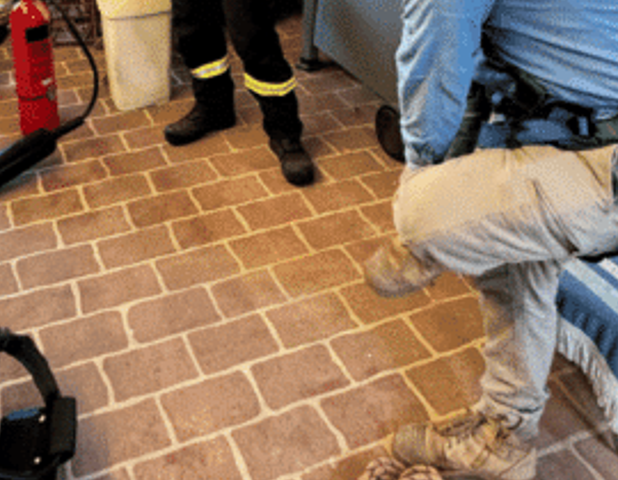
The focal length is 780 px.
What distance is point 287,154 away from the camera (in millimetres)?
4060

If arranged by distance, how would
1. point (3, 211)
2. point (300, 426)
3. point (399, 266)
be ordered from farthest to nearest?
1. point (3, 211)
2. point (300, 426)
3. point (399, 266)

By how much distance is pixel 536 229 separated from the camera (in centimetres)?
193

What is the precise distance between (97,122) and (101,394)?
2.20 metres

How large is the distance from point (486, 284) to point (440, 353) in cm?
79

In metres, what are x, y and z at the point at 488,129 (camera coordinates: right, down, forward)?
(0.48, -0.31, 2.17)

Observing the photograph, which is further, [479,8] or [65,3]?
[65,3]

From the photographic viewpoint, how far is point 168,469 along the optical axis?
2.48 metres

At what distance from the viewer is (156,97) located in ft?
15.3

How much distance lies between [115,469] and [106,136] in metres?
2.33

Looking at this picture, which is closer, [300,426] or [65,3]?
[300,426]

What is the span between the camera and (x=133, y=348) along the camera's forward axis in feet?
9.51

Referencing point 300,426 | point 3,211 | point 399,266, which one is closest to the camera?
point 399,266

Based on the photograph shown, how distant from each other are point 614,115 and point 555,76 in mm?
174

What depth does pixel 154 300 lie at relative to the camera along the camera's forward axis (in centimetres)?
314

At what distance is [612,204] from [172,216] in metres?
2.20

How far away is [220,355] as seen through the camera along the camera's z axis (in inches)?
115

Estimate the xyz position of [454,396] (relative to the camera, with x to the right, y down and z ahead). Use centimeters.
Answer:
(48, 52, 284)

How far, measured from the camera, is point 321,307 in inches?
125

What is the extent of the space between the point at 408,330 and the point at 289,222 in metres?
0.85

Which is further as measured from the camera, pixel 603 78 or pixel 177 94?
pixel 177 94

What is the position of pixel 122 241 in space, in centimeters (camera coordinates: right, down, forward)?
(-84, 0, 346)

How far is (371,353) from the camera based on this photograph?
299 centimetres
